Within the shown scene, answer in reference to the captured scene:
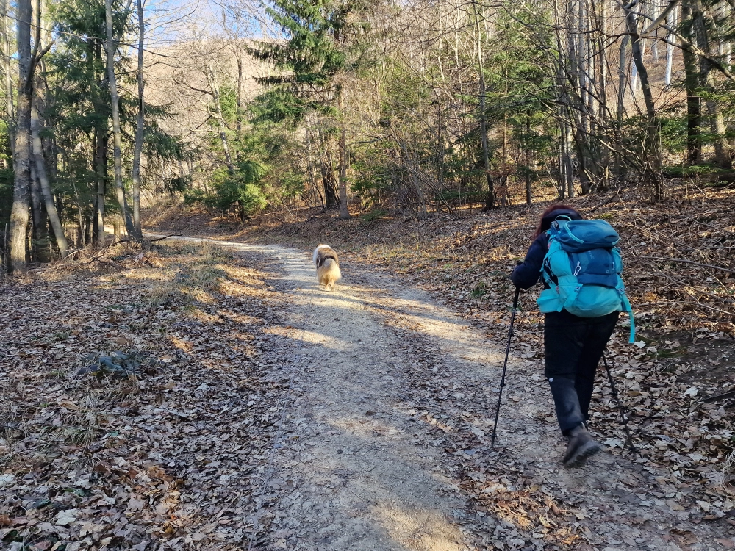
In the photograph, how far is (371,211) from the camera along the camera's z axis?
21859mm

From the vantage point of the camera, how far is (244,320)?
8.39 meters

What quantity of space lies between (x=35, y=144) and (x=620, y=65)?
1839cm

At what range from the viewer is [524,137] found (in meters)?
15.7

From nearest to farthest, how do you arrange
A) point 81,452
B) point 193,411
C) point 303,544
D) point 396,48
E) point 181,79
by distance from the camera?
point 303,544, point 81,452, point 193,411, point 396,48, point 181,79

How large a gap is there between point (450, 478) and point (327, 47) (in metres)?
20.7

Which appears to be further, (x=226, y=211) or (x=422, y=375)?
(x=226, y=211)

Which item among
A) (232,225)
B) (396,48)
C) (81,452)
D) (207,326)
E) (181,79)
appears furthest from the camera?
(232,225)

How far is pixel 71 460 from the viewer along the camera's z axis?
3613mm

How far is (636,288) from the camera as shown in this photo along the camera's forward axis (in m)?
6.62

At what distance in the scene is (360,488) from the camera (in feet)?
11.5

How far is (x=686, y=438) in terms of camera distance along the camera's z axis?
149 inches

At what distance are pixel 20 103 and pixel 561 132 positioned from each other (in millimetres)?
18135

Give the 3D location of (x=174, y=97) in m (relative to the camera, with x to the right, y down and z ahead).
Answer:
(-11.73, -10.84, 25.44)

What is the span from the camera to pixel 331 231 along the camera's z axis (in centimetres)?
2284

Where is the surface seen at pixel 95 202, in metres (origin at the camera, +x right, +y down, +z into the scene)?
(-12.66, -3.41, 19.50)

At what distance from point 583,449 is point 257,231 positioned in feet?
89.5

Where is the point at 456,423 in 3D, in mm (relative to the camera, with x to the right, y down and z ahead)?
(955, 1584, 4473)

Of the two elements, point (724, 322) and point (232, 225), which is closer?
point (724, 322)

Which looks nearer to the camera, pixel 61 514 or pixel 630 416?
pixel 61 514

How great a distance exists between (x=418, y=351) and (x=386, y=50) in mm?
14852

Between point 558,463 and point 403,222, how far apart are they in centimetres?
1635

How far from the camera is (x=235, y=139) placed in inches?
1153
